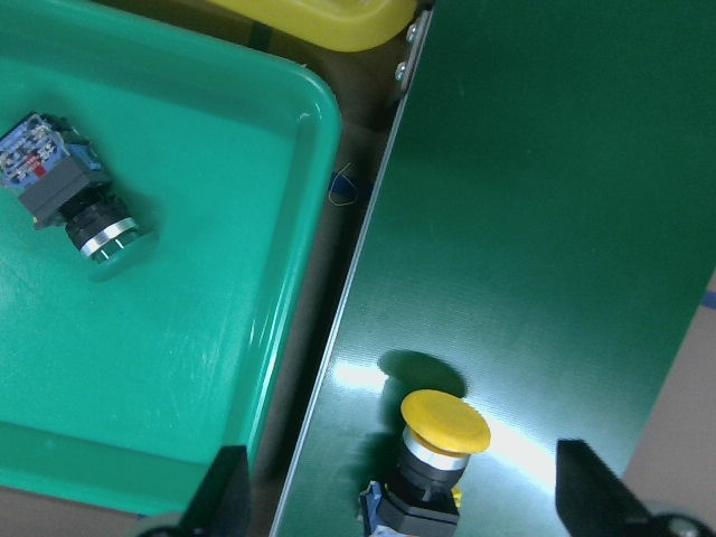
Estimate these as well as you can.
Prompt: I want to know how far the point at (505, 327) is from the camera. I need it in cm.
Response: Roughly 22.4 centimetres from the viewpoint.

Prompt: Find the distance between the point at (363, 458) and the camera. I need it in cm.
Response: It's roughly 23.6 centimetres from the lens.

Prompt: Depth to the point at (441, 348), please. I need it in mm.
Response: About 225 millimetres.

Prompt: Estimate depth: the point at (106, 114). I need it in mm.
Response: The camera is 260 millimetres from the point at (106, 114).

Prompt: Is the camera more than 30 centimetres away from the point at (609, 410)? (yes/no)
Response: no

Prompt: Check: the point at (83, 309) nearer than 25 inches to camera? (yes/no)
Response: yes

